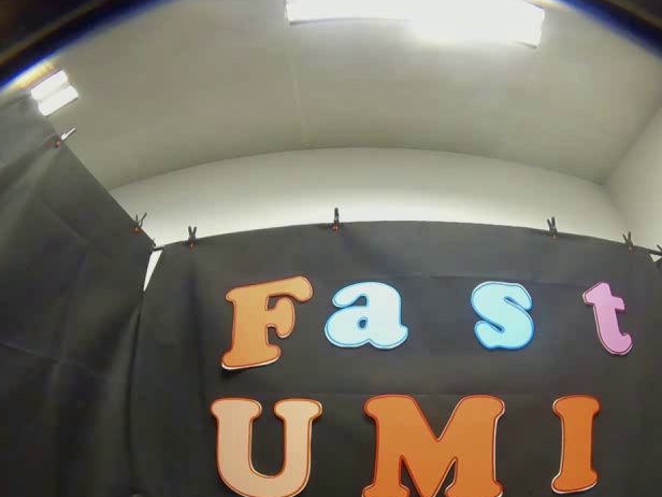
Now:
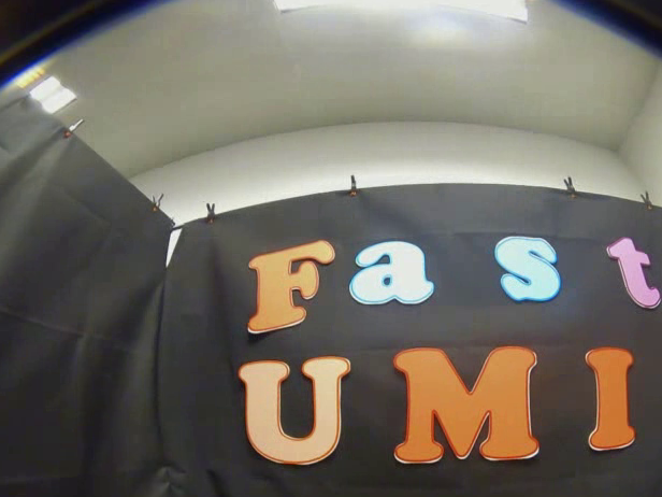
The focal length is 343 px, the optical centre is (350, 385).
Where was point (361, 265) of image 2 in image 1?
[338, 305]
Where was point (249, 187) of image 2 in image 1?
[232, 210]
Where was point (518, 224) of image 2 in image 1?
[497, 267]
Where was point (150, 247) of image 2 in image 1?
[129, 269]
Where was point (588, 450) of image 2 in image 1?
[550, 493]
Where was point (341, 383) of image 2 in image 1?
[312, 425]
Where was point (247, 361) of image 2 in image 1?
[220, 397]
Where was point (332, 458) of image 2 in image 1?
[301, 496]
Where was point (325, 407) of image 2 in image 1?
[295, 447]
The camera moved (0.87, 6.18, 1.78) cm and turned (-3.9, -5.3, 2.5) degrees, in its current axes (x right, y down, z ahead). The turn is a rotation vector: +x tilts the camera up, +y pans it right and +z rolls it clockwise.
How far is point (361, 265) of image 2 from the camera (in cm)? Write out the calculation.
Same point in image 1: (338, 305)
Lens distortion: too large to triangulate
Depth ≈ 91.5 cm
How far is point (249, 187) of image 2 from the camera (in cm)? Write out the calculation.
Same point in image 1: (232, 210)
Lens distortion: too large to triangulate
Depth ≈ 180.5 cm
